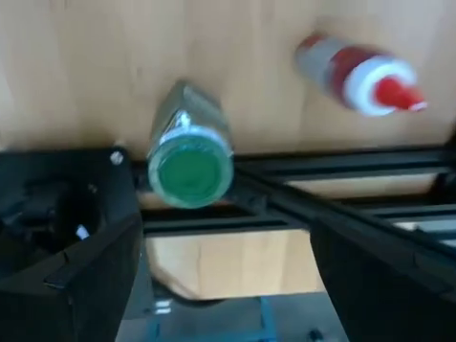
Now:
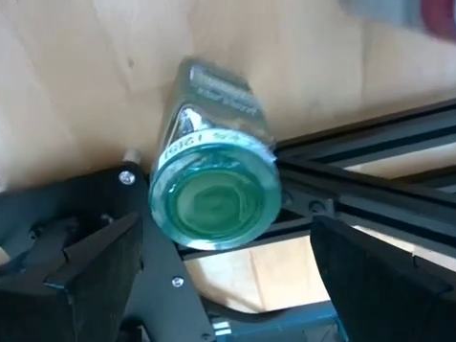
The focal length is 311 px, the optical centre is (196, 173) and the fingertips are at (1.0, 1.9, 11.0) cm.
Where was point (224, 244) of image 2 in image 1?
[190, 204]
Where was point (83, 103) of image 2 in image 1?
[94, 94]
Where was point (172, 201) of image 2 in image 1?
[163, 169]
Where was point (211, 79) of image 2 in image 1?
[198, 96]
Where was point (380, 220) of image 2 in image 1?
[303, 219]
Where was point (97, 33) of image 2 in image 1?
[120, 43]
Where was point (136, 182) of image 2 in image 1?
[123, 163]
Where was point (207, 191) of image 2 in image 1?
[187, 167]
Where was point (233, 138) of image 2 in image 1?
[209, 136]
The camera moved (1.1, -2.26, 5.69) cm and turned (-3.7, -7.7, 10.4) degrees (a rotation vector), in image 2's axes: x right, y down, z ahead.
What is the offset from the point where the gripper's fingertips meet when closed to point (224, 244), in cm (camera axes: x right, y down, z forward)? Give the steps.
Same point in image 1: (190, 204)
Lens distortion: small
With the camera's turn undone = (190, 204) rotated by (3.7, 7.7, -10.4) degrees = (236, 181)
Shift in y = 181 - 244 = -63 px
Pixels from centre = 181 - 173 = 8 px
Depth = (focal length * move down - pixels from centre * move ahead) / shift = (311 * (-2.26) - 8 * 5.69) / (-63) = (-702.86 - 45.52) / (-63) = -748.38 / (-63) = 11.9 cm
Right of the camera = (x - centre x) * depth / focal length = (224 - 196) * 11.9 / 311 = 1.1 cm
Down from the camera = (y - centre y) * depth / focal length = (244 - 173) * 11.9 / 311 = 2.7 cm
From the fingertips = (right, down, depth) - fingertips = (1.1, 2.7, 11.9) - (1.0, 1.9, 11.0) = (0.1, 0.8, 0.9) cm
Between the fingers? maybe
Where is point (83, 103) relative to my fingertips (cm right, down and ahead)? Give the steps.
Same point in image 1: (94, 94)
Lens distortion: small
With the camera's turn undone = (94, 94) rotated by (3.7, 7.7, -10.4) degrees = (123, 91)
Shift in x = 123 - 83 = 40 px
Pixels from centre = 123 - 196 = -73 px
Depth = (focal length * move right - pixels from centre * move ahead) / shift = (311 * 1.1 - (-73) * 5.69) / 40 = (342.1 - (-415.37)) / 40 = 757.47 / 40 = 18.9 cm
Right of the camera = (x - centre x) * depth / focal length = (83 - 196) * 18.9 / 311 = -6.9 cm
Down from the camera = (y - centre y) * depth / focal length = (103 - 173) * 18.9 / 311 = -4.3 cm
From the fingertips = (right, down, depth) - fingertips = (-6.9, -4.3, 18.9) - (1.0, 1.9, 11.0) = (-7.9, -6.2, 7.9) cm
Between the fingers? no
